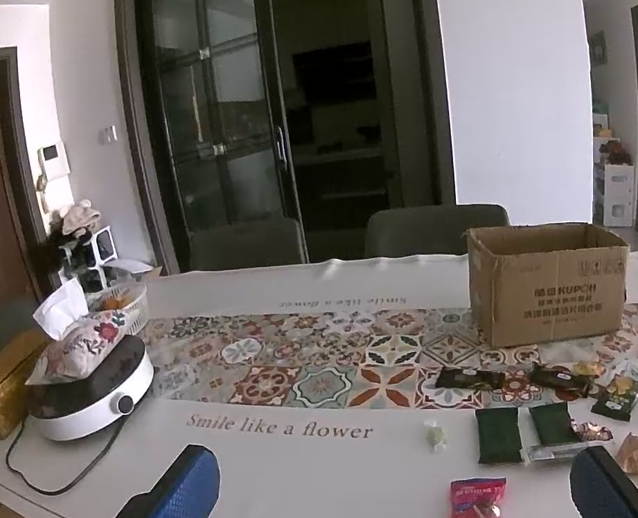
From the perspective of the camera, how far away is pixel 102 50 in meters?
1.909

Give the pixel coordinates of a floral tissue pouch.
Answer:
[78, 343]

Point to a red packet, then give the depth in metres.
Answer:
(476,510), 0.320 metres

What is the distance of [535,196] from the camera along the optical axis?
1.595m

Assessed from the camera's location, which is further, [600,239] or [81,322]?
[81,322]

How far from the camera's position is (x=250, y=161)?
6.684 ft

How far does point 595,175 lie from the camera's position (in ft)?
10.955

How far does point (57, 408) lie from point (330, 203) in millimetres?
1721

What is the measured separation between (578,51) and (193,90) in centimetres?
175.5

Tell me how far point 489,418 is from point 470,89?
4.732ft

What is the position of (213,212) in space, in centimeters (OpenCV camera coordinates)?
(-55.6, -25.4, 219.6)

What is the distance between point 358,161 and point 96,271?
150.5 cm

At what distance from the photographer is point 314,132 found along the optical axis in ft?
6.665

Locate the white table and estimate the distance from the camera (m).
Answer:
(295, 501), 0.399 m

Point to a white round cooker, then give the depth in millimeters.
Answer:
(87, 394), 569 millimeters

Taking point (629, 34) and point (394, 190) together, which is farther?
point (629, 34)

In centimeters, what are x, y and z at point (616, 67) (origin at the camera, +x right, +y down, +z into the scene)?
(270.0, -201.8, 308.7)

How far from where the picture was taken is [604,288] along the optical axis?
532mm

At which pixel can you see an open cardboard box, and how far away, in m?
(548, 284), 0.543 m

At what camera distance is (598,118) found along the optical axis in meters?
3.509

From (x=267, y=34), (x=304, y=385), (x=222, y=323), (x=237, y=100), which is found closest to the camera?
(x=304, y=385)

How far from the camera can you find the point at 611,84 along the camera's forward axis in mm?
3265
